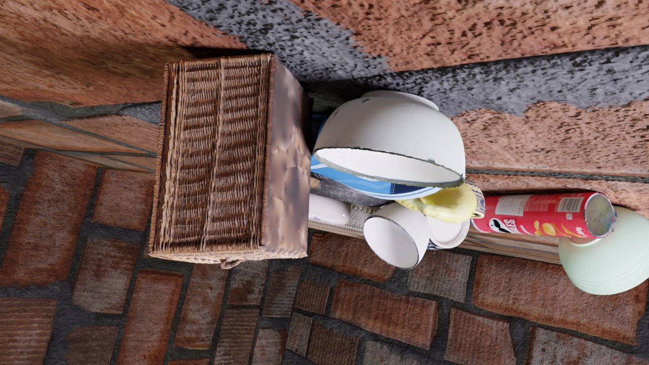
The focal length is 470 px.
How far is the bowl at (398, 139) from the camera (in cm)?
47.5
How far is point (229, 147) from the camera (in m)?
0.397
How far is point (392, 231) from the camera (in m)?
0.769
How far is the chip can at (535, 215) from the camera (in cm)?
77.0
